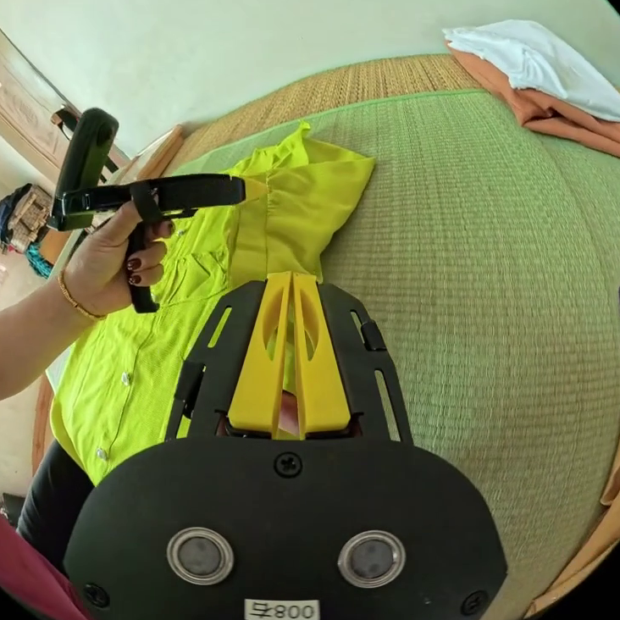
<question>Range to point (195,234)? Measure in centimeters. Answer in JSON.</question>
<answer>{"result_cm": 32.5}</answer>
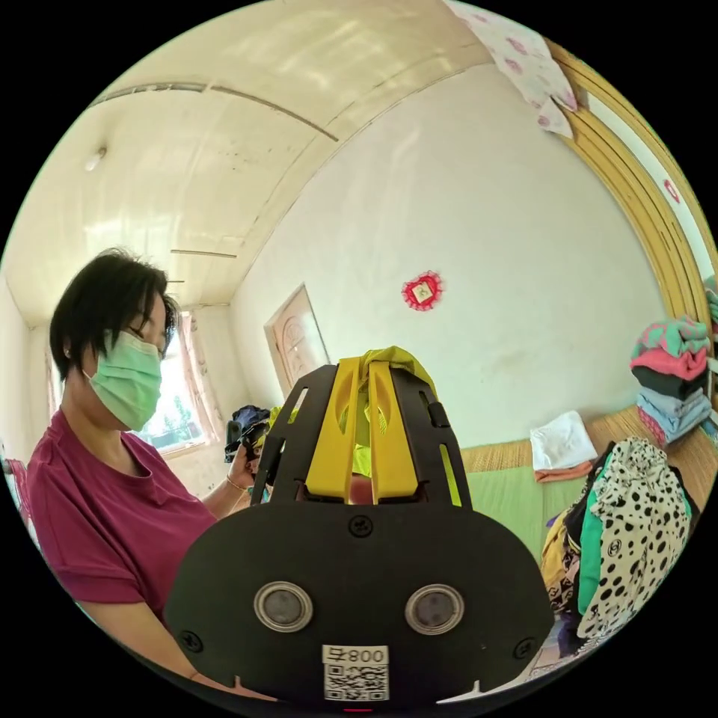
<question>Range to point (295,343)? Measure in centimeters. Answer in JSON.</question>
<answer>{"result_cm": 231.6}</answer>
